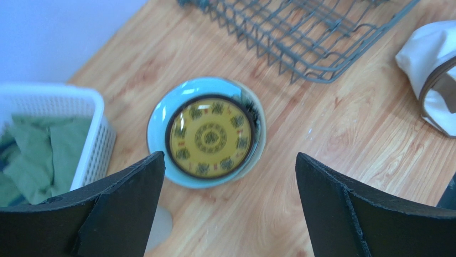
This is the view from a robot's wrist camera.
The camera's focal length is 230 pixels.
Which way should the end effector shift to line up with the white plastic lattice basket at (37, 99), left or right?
Going by the photo, left.
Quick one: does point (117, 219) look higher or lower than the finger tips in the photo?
Point (117, 219) is lower in the photo.
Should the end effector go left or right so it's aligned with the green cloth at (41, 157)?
Going by the photo, left.
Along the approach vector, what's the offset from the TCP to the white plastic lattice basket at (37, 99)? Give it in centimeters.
I'd say 21.4 centimeters.
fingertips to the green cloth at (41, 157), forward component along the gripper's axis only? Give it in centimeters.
13.4 centimeters ahead.
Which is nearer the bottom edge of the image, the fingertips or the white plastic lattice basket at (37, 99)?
The fingertips are closer to the bottom edge than the white plastic lattice basket at (37, 99).
